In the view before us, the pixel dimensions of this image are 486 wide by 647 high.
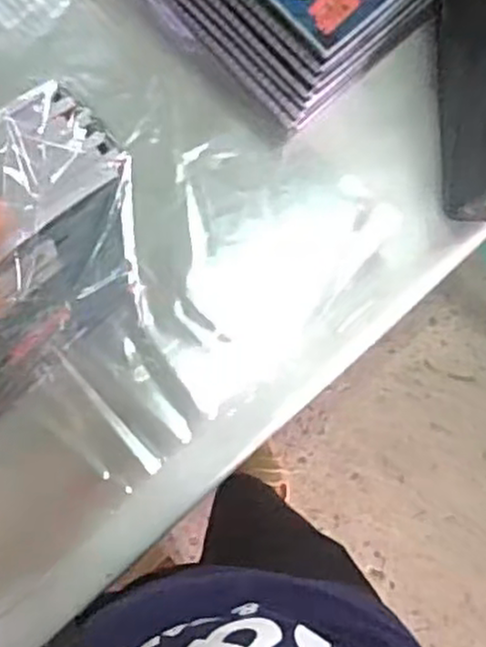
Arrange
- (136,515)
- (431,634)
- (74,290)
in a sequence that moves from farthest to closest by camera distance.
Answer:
(431,634) > (136,515) > (74,290)

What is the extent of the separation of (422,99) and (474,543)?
2.975ft

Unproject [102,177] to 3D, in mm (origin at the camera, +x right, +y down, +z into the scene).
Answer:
(-64, -65, 333)

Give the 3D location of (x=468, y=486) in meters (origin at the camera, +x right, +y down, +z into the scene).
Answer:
(0.388, 0.286, 1.273)

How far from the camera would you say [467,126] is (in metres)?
0.530

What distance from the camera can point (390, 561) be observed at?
1.239m

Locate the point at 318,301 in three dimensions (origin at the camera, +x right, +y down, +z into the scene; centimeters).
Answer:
(5.1, -1.4, 51.1)

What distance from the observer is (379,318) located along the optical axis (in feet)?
1.802

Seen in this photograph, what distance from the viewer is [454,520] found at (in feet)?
4.130

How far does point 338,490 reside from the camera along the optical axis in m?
1.249

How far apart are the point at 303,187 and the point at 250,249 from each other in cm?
5.7

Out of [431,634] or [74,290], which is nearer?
[74,290]

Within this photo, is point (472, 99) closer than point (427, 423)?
Yes

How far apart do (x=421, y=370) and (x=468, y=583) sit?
1.231 feet

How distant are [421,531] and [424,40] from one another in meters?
0.901

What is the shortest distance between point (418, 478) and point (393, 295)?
2.646 feet

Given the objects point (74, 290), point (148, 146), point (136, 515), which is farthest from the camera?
point (148, 146)

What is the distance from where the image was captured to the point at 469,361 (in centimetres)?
132.9

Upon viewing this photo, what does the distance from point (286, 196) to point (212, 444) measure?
186 millimetres

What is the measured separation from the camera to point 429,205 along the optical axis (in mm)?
547

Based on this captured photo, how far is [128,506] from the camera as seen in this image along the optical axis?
1.608 ft

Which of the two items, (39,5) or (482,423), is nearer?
(39,5)

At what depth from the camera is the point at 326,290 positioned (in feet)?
1.681
